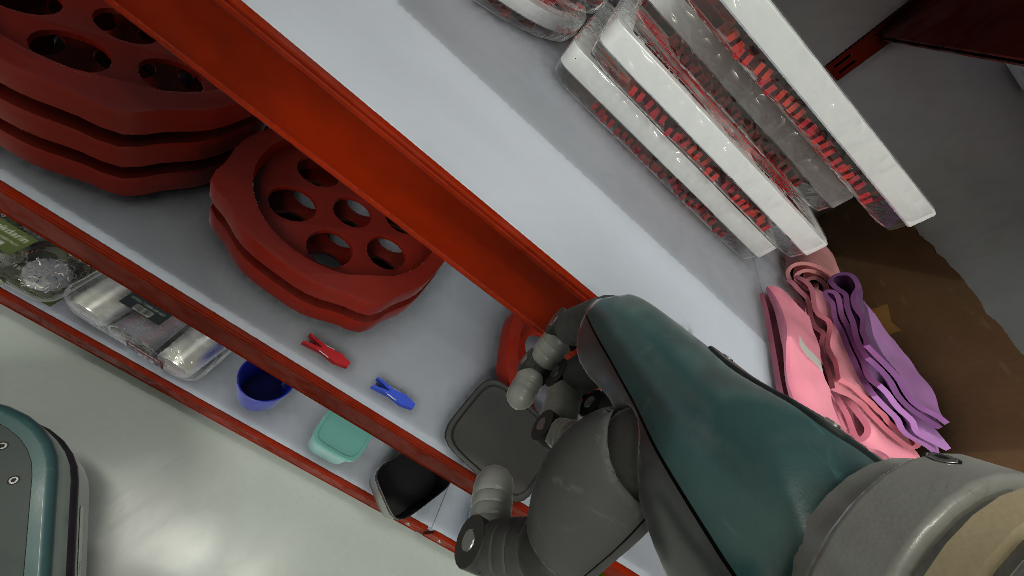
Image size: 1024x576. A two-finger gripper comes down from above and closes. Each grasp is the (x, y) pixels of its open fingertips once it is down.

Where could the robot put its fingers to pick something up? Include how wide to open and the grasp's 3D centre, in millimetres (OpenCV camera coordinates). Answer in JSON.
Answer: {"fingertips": [[295, 331], [356, 374]], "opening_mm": 82, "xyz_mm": [-210, 74, 433]}

